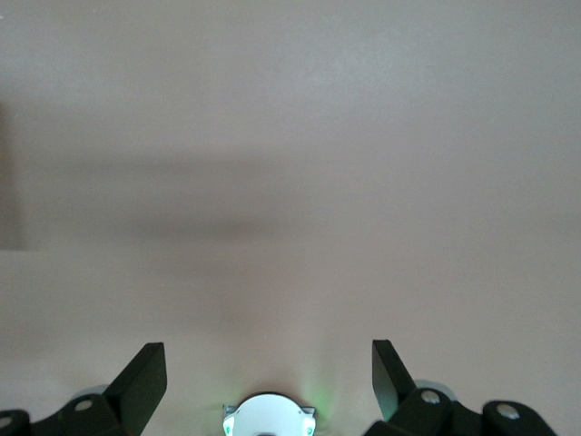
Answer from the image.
depth at the spot at pixel (152, 417): 72.7 centimeters
the spot at pixel (168, 87) camera depth: 53.1 centimeters
the spot at pixel (126, 208) z-depth: 58.9 centimeters
distance camera to the spot at pixel (105, 48): 51.4 centimeters
the spot at pixel (417, 67) observed depth: 52.1 centimeters
the spot at pixel (168, 87)–the spot at pixel (272, 327) distance: 44.8 centimeters
the spot at pixel (559, 343) depth from viewpoint: 66.6 centimeters
depth to the spot at pixel (272, 327): 65.8 centimeters
